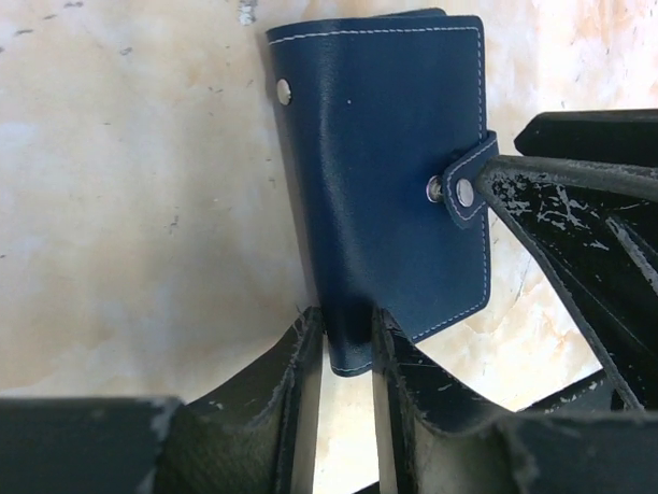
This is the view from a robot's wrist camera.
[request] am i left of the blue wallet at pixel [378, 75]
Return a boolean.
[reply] True
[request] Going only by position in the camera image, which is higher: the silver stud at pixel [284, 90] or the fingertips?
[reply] The silver stud at pixel [284, 90]
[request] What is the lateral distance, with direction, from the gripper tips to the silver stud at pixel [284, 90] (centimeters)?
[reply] left 1.6
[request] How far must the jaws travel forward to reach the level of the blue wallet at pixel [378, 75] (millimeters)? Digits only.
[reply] 47
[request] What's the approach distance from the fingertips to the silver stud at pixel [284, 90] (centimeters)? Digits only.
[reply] 3.4
